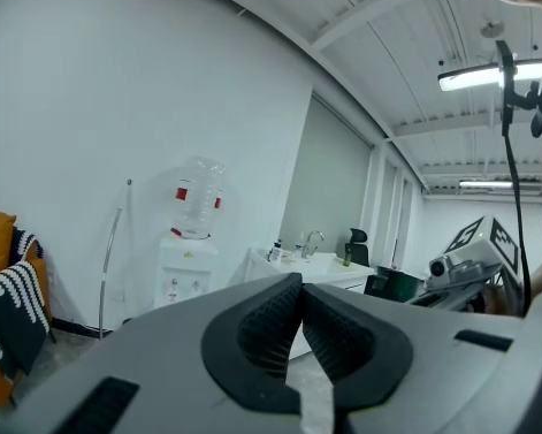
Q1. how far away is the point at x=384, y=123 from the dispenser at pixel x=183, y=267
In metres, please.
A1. approx 2.87 metres

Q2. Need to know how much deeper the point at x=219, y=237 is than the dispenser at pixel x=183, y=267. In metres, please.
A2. Estimated 0.39 metres.

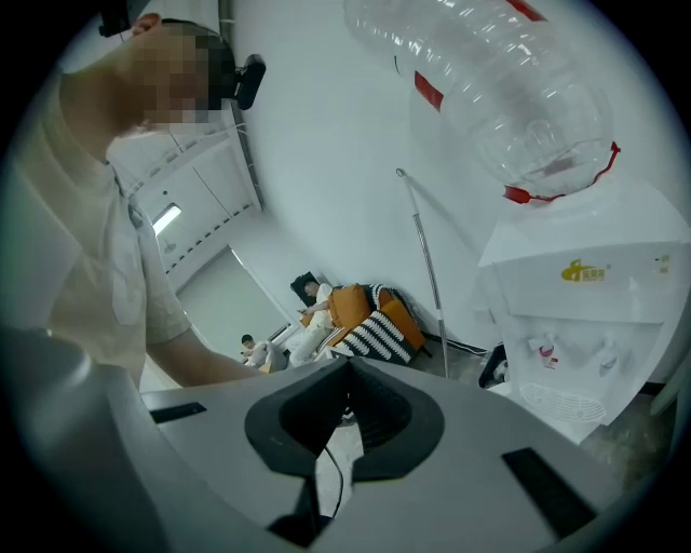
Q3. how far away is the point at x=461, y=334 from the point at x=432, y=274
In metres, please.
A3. approx 0.57 metres

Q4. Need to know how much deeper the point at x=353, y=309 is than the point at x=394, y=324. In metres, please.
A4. Estimated 0.19 metres.

